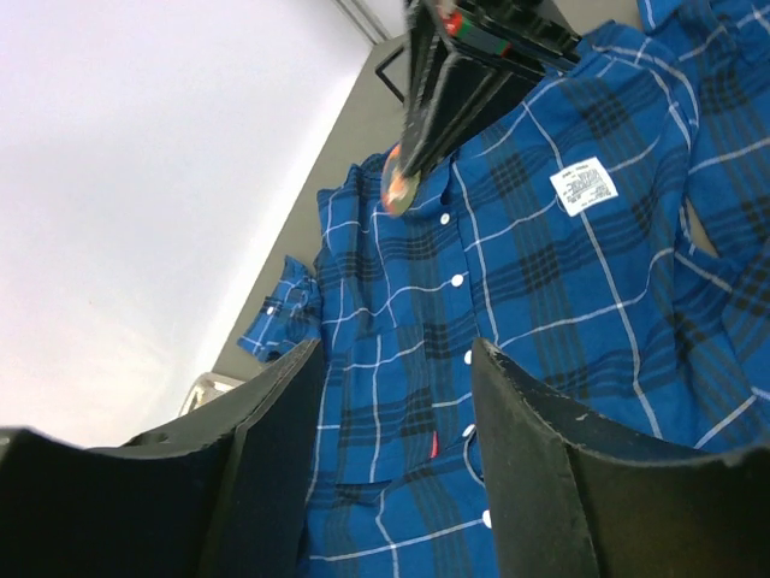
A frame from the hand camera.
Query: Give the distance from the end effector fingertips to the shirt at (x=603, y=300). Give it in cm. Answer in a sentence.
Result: Right now, the shirt at (x=603, y=300) is 26.6 cm from the gripper tips.
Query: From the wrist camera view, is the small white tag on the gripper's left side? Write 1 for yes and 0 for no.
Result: 0
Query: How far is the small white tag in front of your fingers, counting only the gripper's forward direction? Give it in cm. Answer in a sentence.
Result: The approach-axis offset between the TCP and the small white tag is 25.6 cm.
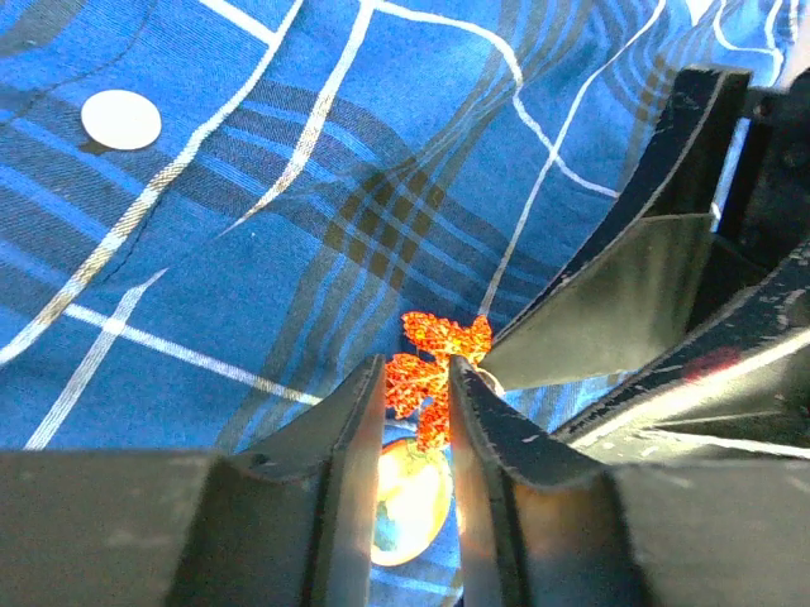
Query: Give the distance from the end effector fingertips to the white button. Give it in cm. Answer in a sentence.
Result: Right now, the white button is 9.6 cm from the gripper tips.
